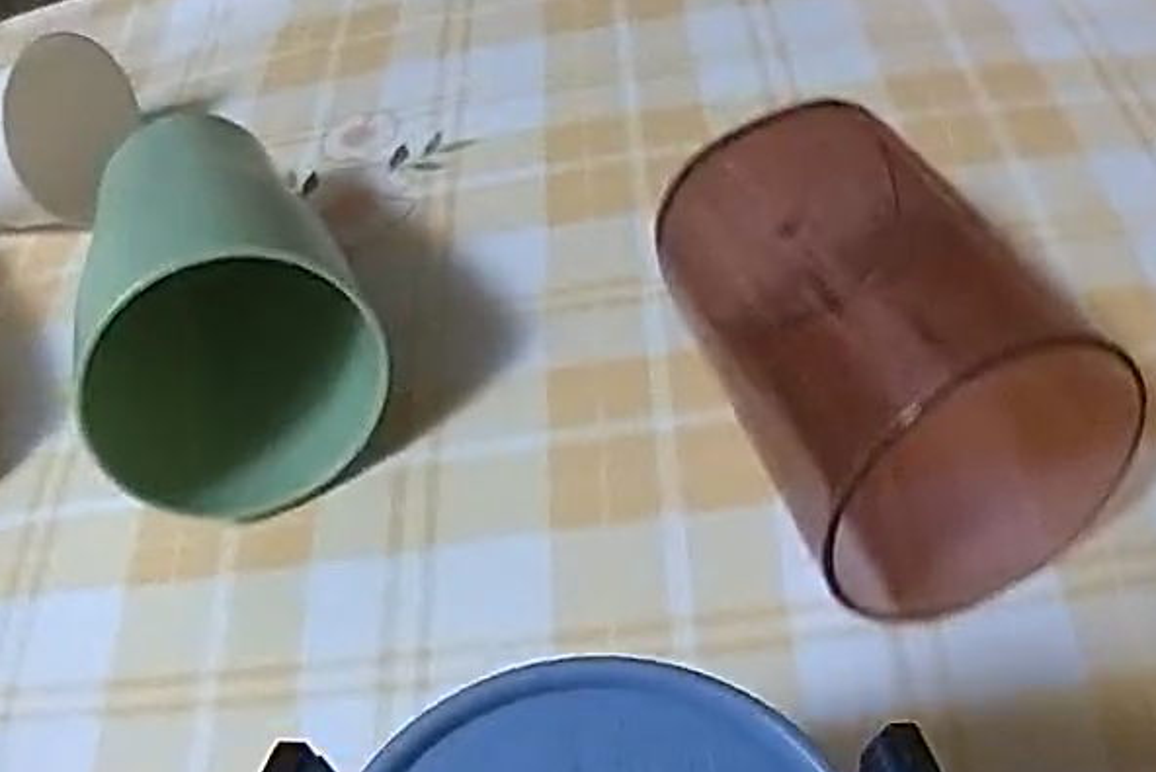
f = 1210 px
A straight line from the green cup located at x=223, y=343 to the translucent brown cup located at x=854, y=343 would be 7.1 in long.
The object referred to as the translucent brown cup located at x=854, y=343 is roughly 4.2 in long.
